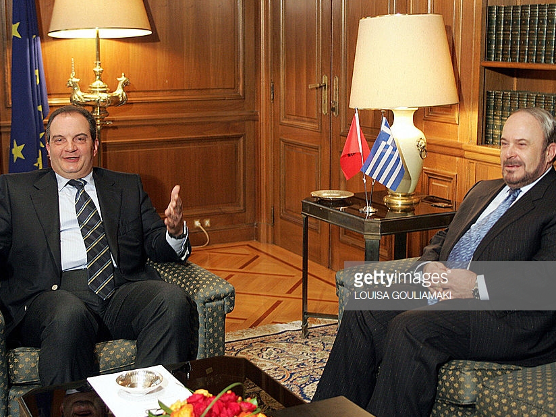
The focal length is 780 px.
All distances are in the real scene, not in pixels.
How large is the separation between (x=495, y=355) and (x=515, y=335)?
0.08m

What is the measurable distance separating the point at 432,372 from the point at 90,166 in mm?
1397

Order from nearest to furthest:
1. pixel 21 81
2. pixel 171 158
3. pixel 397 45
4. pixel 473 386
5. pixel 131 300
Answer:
pixel 473 386, pixel 131 300, pixel 397 45, pixel 21 81, pixel 171 158

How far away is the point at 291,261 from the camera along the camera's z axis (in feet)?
16.6

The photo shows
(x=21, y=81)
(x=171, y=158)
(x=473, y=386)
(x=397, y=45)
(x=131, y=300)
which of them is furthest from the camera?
(x=171, y=158)

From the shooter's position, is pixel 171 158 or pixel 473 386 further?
pixel 171 158

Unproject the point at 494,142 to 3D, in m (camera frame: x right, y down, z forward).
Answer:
(0.99, -0.30, 3.55)

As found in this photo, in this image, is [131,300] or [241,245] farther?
[241,245]

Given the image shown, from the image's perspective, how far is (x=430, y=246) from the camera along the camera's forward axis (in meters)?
2.89

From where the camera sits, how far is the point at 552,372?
2.16 m

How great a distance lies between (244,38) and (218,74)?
0.31m

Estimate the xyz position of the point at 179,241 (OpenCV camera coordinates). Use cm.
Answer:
(-35, 12, 279)

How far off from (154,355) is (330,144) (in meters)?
2.52

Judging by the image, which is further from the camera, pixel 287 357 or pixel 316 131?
pixel 316 131

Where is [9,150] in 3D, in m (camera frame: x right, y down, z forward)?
(-1.59, -0.34, 4.60)

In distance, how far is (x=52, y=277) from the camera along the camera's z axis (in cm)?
266

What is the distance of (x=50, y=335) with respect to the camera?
2387 mm

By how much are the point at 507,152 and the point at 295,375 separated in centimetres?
127

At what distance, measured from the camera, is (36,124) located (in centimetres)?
441

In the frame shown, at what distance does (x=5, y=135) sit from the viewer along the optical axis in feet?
15.3

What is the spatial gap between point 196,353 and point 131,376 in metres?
0.58

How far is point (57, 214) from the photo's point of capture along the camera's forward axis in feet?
8.90

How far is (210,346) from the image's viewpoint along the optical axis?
103 inches
